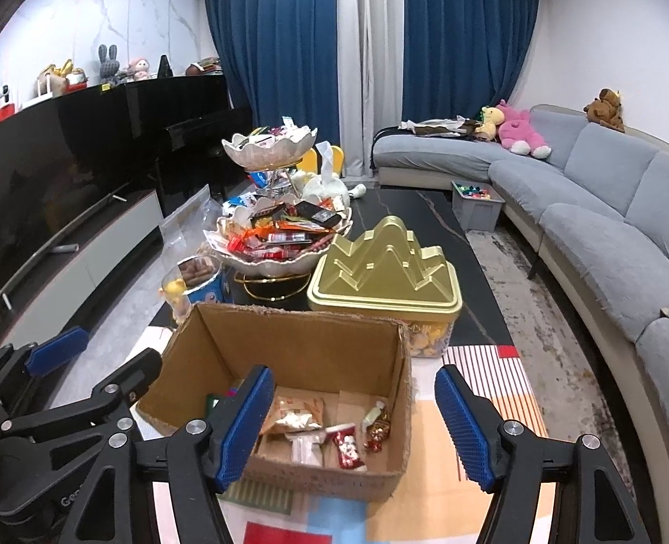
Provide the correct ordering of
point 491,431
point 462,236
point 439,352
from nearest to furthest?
point 491,431 < point 439,352 < point 462,236

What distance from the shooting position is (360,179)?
7.862 ft

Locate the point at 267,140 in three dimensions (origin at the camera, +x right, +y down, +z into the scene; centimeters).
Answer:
(-12.3, -23.6, 48.1)

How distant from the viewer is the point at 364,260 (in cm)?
36.9

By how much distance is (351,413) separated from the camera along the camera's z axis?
328 millimetres

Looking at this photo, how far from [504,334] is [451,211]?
50.6 cm

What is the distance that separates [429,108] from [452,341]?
7.810ft

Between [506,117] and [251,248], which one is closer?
[251,248]

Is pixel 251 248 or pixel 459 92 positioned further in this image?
pixel 459 92

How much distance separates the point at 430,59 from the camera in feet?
6.185

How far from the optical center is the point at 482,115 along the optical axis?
1.971 meters

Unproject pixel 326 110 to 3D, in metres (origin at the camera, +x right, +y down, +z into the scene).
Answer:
(-0.089, -1.356, 2.200)

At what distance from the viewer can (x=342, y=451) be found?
0.279m

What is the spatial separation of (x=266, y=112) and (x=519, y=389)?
2600 mm

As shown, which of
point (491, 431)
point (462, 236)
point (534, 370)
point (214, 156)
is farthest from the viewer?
point (214, 156)

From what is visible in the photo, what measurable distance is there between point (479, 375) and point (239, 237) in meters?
0.460

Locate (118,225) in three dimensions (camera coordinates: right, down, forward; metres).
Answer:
(-1.091, -0.251, 1.171)

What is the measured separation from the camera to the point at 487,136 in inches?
74.21

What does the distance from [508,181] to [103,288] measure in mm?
2112

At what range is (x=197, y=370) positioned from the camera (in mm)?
298

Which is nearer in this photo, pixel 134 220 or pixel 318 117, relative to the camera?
pixel 134 220

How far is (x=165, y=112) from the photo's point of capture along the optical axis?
1.565m

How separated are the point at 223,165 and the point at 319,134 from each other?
2.972 feet
